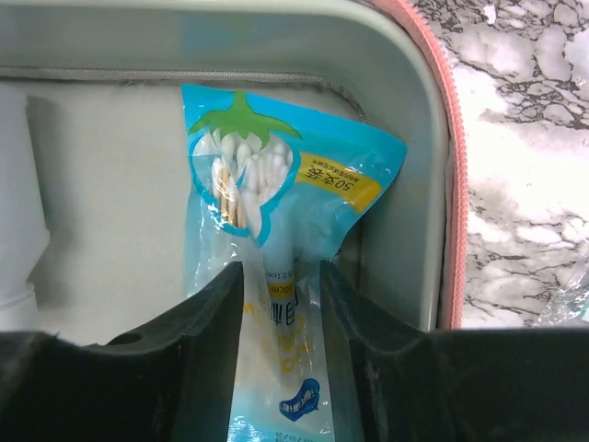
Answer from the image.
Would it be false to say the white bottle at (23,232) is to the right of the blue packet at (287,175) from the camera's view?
yes
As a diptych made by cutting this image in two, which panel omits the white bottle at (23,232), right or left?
right
